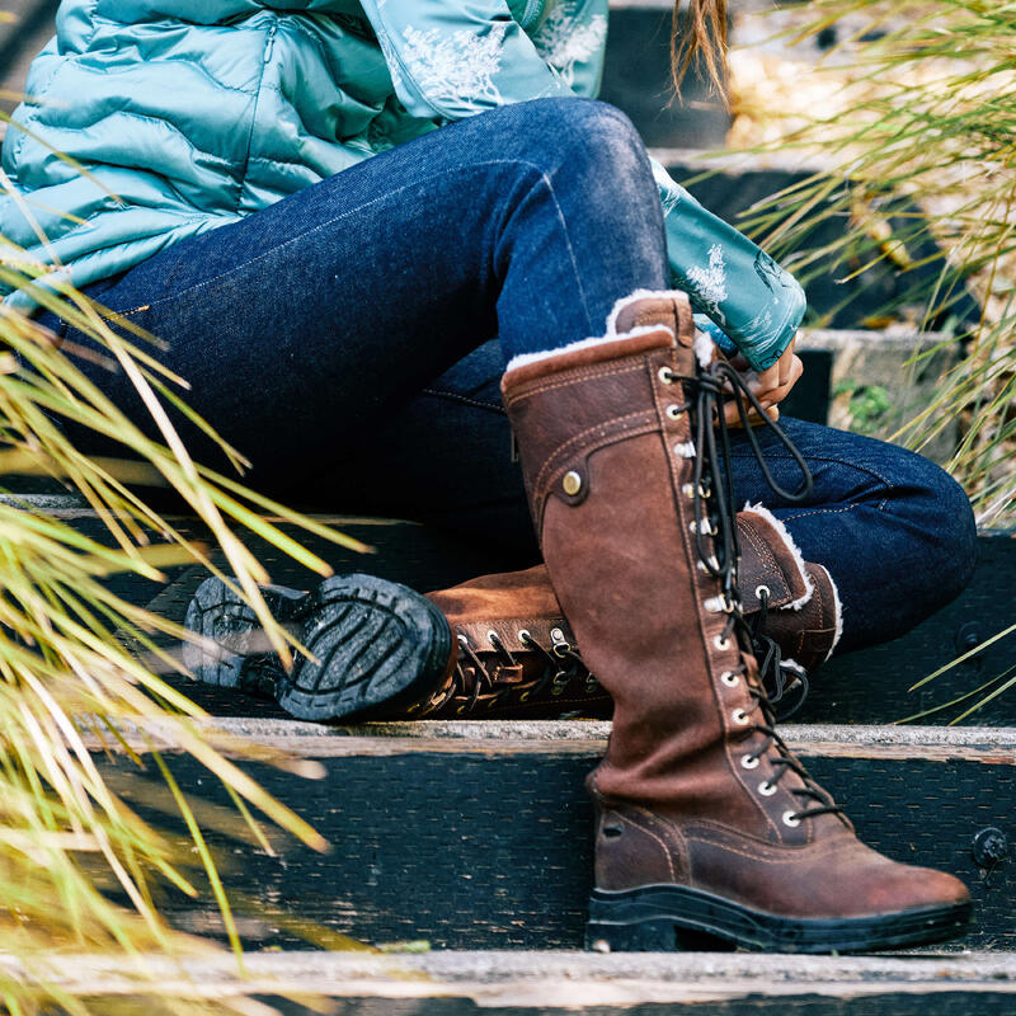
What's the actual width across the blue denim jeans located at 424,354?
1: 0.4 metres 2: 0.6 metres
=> 1
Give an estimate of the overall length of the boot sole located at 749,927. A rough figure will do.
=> 0.3 metres
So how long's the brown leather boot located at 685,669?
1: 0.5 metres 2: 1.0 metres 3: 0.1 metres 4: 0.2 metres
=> 1
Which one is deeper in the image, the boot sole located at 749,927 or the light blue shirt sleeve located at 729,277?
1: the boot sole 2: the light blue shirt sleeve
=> 2
